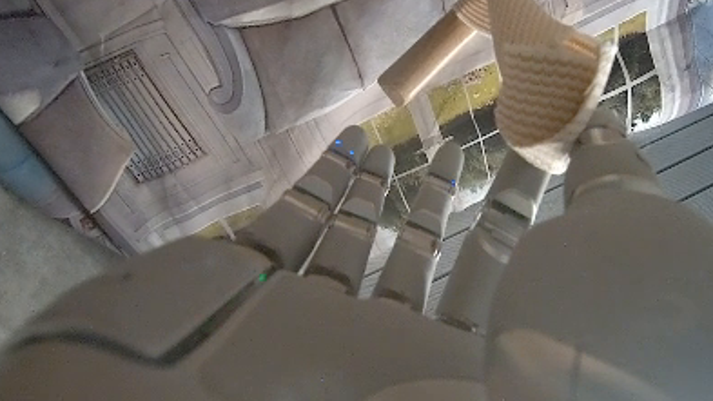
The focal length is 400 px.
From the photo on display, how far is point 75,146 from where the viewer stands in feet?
2.42

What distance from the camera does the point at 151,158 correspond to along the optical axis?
787mm

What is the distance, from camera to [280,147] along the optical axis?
78.2cm

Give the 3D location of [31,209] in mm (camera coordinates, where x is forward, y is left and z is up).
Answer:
(766, 528, -15)

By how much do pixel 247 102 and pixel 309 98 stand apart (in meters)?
0.11

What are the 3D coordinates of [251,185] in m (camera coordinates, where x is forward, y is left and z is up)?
(0.821, 0.194, 0.025)

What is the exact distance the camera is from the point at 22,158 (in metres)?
0.72

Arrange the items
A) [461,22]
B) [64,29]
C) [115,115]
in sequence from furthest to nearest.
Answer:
[115,115]
[64,29]
[461,22]

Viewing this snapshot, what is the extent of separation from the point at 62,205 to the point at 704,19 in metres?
1.32

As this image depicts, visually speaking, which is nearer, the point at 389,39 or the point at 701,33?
the point at 389,39

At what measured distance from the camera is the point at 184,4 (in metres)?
0.66

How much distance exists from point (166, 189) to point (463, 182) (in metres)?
0.58

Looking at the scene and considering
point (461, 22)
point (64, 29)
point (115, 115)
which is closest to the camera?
point (461, 22)

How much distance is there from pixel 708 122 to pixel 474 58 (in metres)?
1.92

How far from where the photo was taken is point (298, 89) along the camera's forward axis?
73.0 cm

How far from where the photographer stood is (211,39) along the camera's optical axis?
0.69m

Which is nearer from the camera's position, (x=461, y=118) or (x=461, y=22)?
(x=461, y=22)

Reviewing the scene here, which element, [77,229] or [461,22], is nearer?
[461,22]

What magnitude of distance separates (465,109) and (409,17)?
0.655 ft

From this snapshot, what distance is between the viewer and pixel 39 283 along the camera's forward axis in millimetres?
744

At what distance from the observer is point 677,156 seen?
1744mm

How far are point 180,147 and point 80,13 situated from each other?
22.1 cm

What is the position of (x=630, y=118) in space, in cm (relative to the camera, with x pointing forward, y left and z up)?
(83.1, -62.4, 17.2)
